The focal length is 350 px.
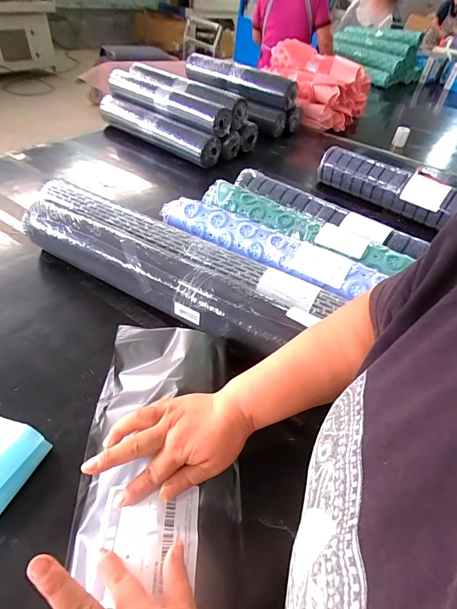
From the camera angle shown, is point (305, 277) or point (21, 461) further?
point (305, 277)

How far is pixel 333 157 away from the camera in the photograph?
102.9cm

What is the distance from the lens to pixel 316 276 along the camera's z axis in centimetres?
64.5

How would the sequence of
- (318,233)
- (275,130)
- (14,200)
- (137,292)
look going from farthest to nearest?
(275,130)
(14,200)
(318,233)
(137,292)

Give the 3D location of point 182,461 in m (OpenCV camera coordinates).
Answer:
(-0.046, 0.158, 0.354)

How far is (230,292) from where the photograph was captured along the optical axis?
558 mm

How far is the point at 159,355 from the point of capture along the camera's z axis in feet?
1.617

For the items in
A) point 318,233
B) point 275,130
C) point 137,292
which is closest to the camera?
point 137,292

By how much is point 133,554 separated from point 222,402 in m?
0.157

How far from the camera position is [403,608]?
15.1 centimetres

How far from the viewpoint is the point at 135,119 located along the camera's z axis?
1.175 m

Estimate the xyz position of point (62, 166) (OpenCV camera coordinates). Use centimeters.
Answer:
(-48.2, -40.0, 102.1)

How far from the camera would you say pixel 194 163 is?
1.111 meters

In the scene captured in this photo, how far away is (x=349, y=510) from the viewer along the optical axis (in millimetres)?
198

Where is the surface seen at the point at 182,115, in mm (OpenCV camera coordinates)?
(-146, -596, 1111)

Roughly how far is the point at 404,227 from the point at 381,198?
0.104m

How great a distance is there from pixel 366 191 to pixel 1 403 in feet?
3.236

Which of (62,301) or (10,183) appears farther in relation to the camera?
(10,183)

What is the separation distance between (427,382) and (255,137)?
3.971 ft

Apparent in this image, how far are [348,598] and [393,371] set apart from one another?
12.5cm

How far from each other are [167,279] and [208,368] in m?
0.185

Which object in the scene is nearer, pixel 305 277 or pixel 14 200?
pixel 305 277

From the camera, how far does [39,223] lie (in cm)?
67.7
